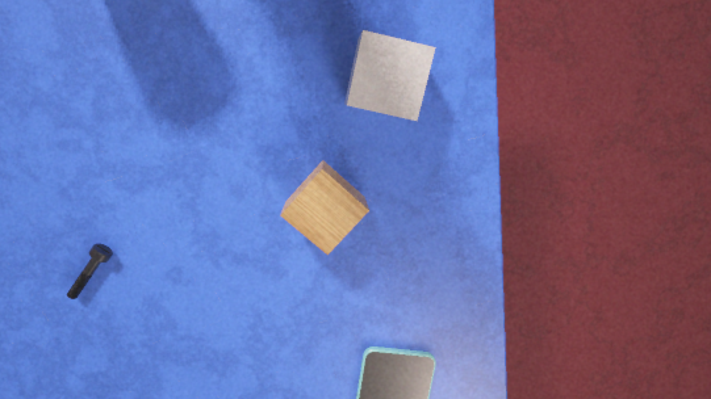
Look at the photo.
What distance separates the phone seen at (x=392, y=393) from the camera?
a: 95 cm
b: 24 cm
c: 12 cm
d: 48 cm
d
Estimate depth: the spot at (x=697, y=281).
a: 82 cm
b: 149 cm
b
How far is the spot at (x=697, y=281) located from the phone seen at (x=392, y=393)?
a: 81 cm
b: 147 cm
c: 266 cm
b
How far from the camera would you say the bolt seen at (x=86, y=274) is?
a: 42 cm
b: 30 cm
a
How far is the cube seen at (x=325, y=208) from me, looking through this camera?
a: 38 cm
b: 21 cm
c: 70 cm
a
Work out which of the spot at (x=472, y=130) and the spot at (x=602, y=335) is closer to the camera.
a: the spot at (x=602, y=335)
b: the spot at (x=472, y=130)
b
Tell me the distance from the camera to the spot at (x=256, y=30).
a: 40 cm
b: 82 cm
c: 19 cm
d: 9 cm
a
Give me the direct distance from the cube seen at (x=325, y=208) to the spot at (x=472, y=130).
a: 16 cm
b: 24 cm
a
